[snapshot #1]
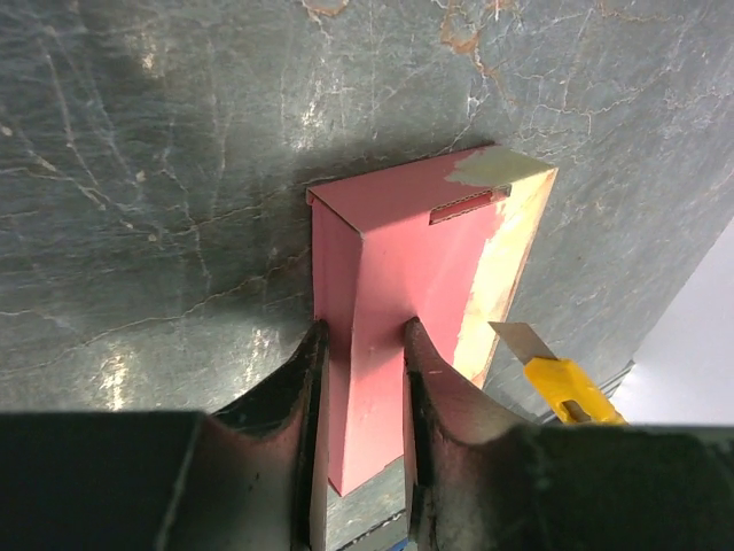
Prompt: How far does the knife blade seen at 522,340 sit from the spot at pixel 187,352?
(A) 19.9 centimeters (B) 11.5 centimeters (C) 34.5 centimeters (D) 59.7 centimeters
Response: (B)

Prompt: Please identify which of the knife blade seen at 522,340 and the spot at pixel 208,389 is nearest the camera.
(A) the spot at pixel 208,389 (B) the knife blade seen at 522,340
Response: (A)

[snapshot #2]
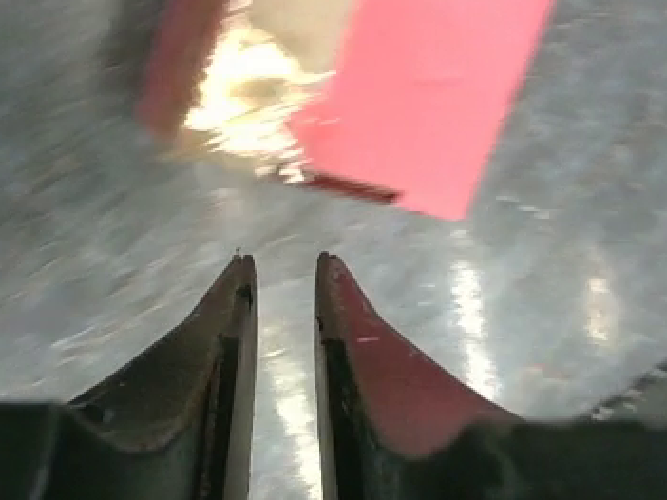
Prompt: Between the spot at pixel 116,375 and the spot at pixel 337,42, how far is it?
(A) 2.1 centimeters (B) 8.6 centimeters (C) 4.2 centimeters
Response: (B)

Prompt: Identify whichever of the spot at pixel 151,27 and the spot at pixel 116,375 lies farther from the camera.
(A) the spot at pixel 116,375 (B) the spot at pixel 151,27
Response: (B)

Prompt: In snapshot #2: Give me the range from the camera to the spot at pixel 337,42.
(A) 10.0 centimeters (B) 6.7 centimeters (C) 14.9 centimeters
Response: (C)

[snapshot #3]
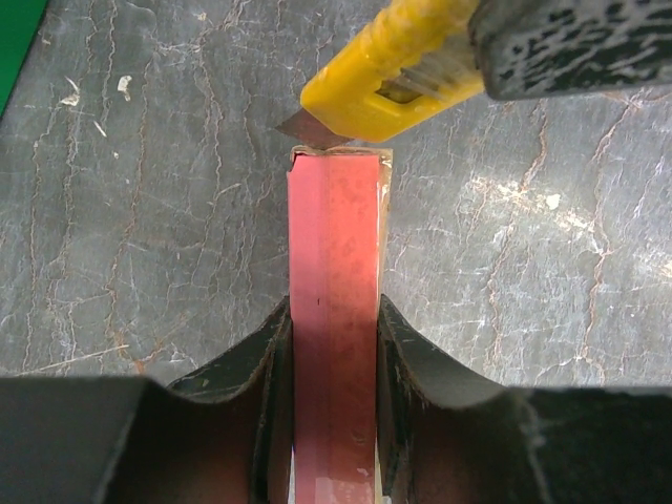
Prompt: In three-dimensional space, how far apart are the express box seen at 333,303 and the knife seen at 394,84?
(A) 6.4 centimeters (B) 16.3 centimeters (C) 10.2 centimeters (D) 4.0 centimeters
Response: (A)

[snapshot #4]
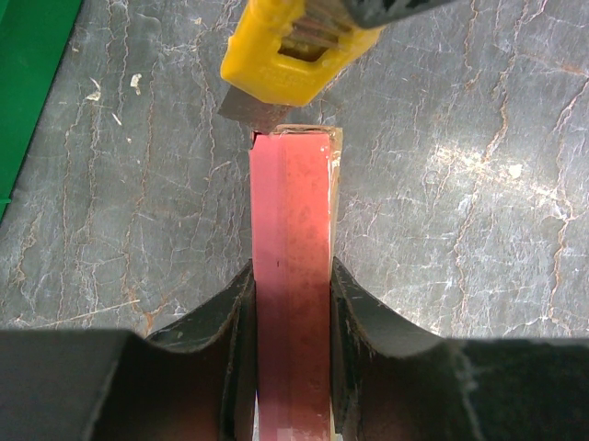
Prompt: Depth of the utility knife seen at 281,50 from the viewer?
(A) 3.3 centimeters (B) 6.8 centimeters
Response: (B)

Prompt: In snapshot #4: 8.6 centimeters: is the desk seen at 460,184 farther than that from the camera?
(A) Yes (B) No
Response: (A)

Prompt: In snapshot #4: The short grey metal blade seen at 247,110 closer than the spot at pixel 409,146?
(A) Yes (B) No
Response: (A)

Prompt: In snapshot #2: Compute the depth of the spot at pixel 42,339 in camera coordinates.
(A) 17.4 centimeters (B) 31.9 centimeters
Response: (A)

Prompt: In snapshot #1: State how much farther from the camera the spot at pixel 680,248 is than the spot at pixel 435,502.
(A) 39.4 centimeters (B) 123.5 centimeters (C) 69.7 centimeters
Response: (A)

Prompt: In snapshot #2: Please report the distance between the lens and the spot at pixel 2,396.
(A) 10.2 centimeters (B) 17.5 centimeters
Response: (B)

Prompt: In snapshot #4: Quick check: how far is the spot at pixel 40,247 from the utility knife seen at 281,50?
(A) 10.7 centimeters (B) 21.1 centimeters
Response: (B)

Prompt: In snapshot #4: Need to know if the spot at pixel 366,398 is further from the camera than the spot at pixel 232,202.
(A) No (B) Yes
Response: (A)

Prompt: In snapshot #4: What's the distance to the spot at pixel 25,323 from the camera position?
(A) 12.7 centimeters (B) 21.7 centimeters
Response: (B)

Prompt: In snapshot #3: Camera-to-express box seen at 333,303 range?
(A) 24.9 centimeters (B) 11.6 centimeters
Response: (B)

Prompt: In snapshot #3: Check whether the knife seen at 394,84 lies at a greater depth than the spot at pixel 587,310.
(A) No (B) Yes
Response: (A)

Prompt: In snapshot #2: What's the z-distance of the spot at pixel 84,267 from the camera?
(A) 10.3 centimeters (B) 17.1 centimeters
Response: (B)

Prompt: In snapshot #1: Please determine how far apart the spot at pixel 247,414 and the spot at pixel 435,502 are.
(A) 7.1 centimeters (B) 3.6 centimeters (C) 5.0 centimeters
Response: (B)

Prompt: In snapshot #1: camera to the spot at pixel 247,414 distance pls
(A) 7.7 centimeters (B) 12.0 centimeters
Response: (A)

